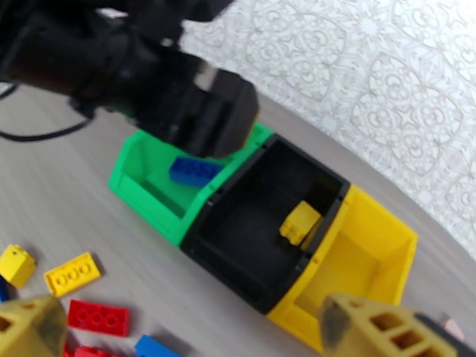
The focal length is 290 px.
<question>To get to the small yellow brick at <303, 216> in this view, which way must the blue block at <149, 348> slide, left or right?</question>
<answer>right</answer>
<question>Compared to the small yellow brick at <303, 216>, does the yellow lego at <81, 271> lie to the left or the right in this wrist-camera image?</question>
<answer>left</answer>
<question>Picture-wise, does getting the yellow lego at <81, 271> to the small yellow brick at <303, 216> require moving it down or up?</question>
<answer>up</answer>
